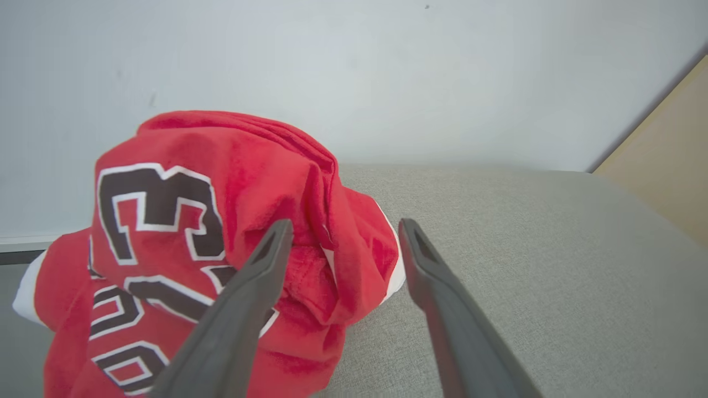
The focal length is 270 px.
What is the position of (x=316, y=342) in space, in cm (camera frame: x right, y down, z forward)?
(-1.6, 5.2, 11.3)

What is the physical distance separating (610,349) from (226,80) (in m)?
0.523

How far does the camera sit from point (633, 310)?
267 millimetres

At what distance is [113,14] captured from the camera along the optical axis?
0.284 metres

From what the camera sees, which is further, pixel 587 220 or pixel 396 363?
pixel 587 220

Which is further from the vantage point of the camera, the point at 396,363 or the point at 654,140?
the point at 654,140

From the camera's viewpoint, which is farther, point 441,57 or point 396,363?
point 441,57

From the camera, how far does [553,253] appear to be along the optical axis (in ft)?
0.978

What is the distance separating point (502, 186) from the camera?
1.266ft

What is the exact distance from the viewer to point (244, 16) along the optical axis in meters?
0.321

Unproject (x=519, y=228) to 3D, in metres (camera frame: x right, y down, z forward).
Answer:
(0.193, 0.009, 0.316)

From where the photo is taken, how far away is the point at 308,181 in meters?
0.115

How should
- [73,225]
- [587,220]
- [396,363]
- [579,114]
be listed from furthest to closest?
[579,114] → [73,225] → [587,220] → [396,363]

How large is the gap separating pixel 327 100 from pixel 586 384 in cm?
44.6

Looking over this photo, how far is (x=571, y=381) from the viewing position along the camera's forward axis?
0.640 ft

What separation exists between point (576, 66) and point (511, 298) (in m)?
0.517

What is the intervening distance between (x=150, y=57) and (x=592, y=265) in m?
0.586

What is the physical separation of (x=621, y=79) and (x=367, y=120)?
1.855ft

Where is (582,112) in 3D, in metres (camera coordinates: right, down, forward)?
(0.505, -0.239, 0.582)

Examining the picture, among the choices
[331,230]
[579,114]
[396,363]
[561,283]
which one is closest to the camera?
[331,230]

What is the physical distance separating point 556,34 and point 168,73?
1.951 feet

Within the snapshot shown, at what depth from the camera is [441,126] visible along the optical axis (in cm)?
51.4

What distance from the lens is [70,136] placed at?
1.178ft
